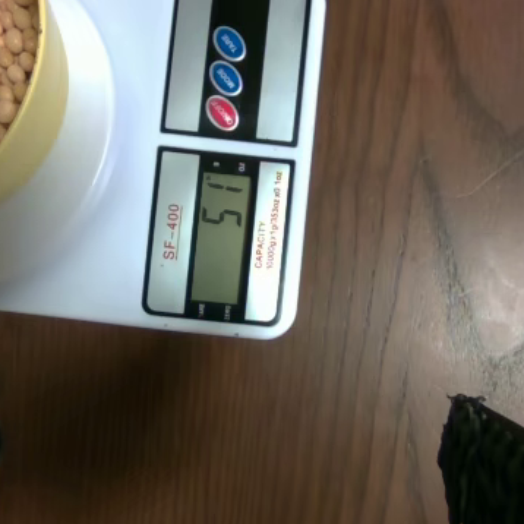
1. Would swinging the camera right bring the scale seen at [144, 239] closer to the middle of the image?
No.
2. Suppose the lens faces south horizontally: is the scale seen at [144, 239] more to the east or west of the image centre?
East.
